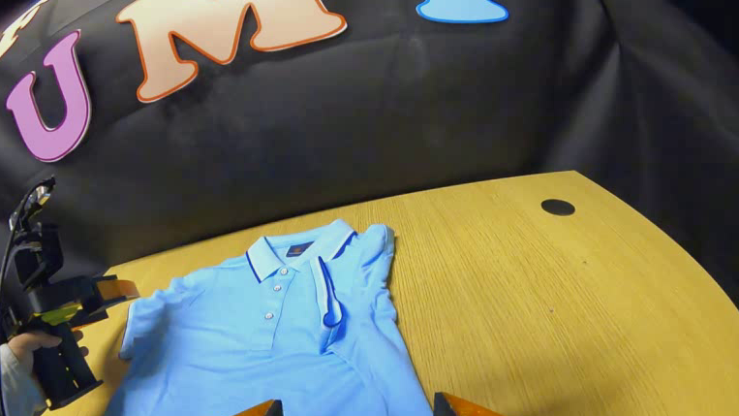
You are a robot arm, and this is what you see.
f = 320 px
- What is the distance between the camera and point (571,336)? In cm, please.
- roughly 20.8 centimetres
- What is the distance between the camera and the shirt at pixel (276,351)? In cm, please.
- roughly 26.0 centimetres
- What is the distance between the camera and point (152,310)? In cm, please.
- roughly 36.5 centimetres
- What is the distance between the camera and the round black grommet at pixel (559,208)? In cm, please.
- roughly 41.3 centimetres
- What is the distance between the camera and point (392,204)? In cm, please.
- roughly 52.5 centimetres
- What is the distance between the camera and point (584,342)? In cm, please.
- roughly 19.8 centimetres
